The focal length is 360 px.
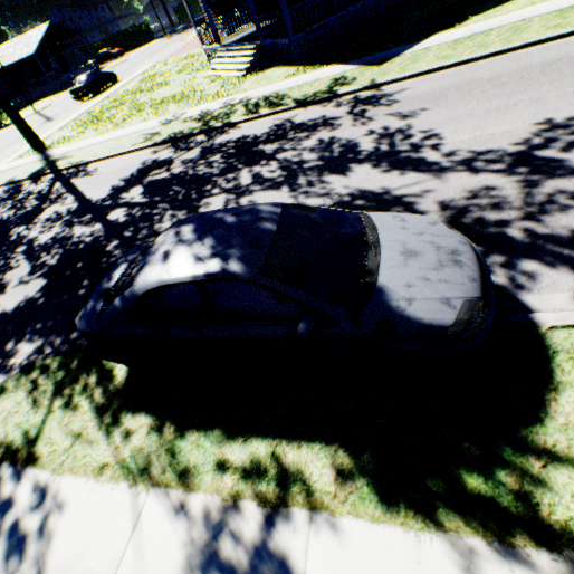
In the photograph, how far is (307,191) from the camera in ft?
24.1

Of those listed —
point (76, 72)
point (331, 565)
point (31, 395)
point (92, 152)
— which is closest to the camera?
point (331, 565)

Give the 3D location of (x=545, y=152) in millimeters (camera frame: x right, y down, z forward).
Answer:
(4260, -2245, 5887)

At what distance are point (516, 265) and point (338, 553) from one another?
3.78 meters

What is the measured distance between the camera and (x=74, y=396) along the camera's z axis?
512cm

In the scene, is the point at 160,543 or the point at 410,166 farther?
the point at 410,166

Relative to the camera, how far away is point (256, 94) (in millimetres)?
13495

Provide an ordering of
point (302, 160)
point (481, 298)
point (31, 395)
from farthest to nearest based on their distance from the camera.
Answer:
point (302, 160)
point (31, 395)
point (481, 298)

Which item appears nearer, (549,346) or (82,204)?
(549,346)

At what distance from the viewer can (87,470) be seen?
4232mm

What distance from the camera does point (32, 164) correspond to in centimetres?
1691

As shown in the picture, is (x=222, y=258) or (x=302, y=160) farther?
(x=302, y=160)

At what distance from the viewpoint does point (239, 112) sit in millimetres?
12467

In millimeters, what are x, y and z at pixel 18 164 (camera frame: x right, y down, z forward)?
(-14105, -6471, 18030)

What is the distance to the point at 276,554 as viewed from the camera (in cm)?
315

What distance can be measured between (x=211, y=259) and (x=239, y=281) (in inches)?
18.2

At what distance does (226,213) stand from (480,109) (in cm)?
648

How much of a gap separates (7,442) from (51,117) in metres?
31.8

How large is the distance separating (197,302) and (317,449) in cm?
191

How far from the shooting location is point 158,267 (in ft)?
13.0

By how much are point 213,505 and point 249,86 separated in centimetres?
1590

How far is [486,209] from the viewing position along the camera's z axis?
212 inches

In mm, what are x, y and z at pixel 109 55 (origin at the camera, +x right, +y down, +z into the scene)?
(-26917, -35338, 51558)
